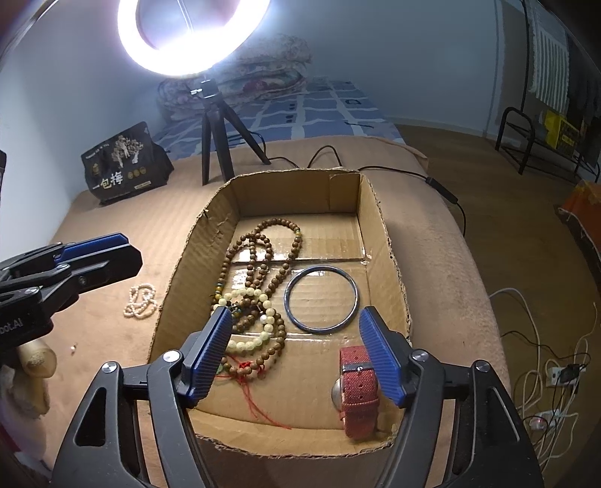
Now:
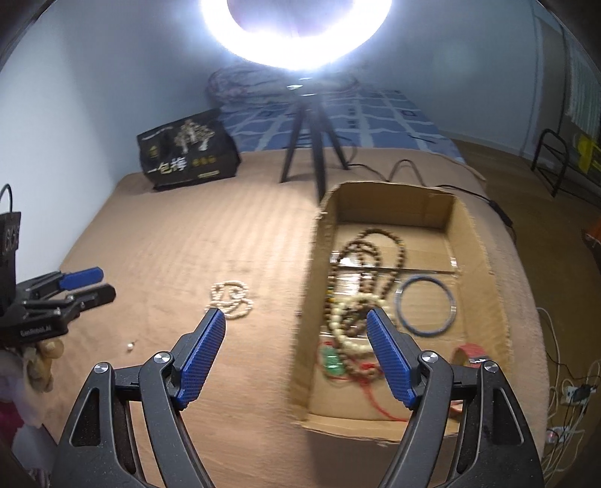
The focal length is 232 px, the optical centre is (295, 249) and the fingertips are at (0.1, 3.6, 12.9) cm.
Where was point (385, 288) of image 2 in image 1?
[274, 282]
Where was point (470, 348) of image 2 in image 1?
[350, 351]
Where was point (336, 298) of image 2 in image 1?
[221, 295]
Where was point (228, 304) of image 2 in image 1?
[139, 305]
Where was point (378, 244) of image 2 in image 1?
[275, 235]
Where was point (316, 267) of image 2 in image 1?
[188, 264]
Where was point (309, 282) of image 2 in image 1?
[175, 280]
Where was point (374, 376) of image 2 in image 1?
[252, 375]
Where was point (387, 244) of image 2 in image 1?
[284, 235]
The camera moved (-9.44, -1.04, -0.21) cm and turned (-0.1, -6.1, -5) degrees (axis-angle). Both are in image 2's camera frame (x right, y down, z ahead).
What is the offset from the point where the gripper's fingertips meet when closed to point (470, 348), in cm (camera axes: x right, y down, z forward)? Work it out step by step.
Match in image 1: (350, 351)
Lens distortion: too large to triangulate
Estimated depth ≈ 13.0 cm
Right of the camera ≈ 13.7 cm
Down from the camera ≈ 7.7 cm
From the fingertips = (right, down, depth) − fingertips = (13.7, 7.7, 13.0) − (0.1, 3.6, 12.9) = (13.6, 4.1, 0.1) cm
Between the fingers? no
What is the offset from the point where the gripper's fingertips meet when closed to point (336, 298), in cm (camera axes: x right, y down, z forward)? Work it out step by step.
Match in image 1: (221, 295)
Lens distortion: small
Corrected for the turn = (221, 295) rotated by (0.1, 6.1, 5) degrees = (244, 288)
Parallax in x = 244 − 336 = -92 px
Pixels from centre = 244 − 295 = -51 px
Depth = (focal length × move right − pixels from centre × move ahead) ÷ parallax = (232 × (-9.44) − (-51) × (-0.21)) ÷ (-92) = (-2190.08 − 10.71) ÷ (-92) = -2200.79 ÷ (-92) = 23.9 cm
Right of the camera ≈ 4.3 cm
Down from the camera ≈ 5.2 cm
From the fingertips = (right, down, depth) − fingertips = (4.3, 5.2, 23.9) − (0.1, 3.6, 12.9) = (4.2, 1.6, 11.0) cm
Between the fingers? no
